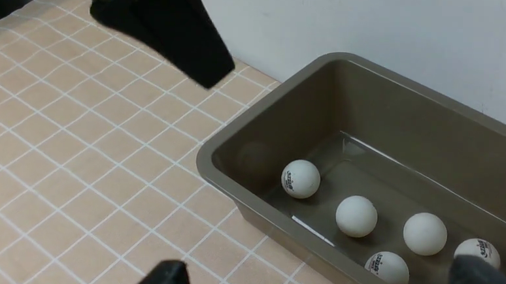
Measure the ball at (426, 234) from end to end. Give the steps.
Real span ≈ 3.9 cm
Edges: (403, 234), (446, 234)
Apparent span = 446 - 403 = 43 px
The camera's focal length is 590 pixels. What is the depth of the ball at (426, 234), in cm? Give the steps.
Distance from the camera = focal length * real span / apparent span = 590 * 3.9 / 43 = 53.5 cm
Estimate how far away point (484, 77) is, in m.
0.552
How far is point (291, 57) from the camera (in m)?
0.721
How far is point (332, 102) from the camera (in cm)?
66.3
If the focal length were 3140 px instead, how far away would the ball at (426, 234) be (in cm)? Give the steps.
Distance from the camera = focal length * real span / apparent span = 3140 * 3.9 / 43 = 284.8 cm
